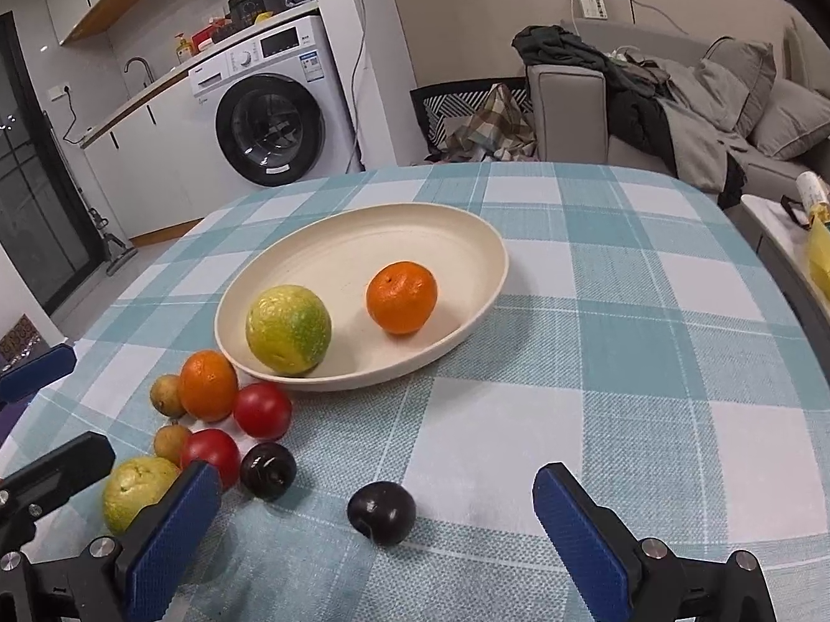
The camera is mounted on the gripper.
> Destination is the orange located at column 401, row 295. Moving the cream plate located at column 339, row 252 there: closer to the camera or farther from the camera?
Closer
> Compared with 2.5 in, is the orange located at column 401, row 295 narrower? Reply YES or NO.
YES
